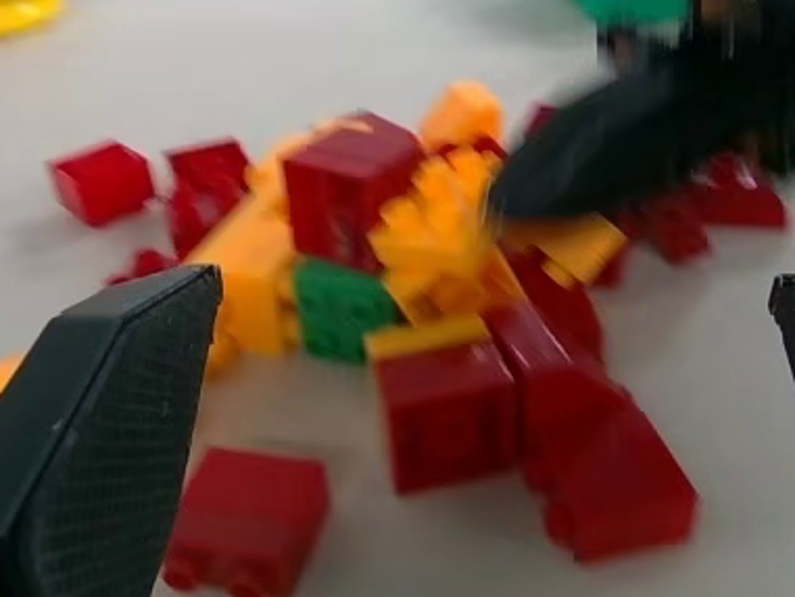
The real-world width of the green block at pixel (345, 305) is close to 30 mm.
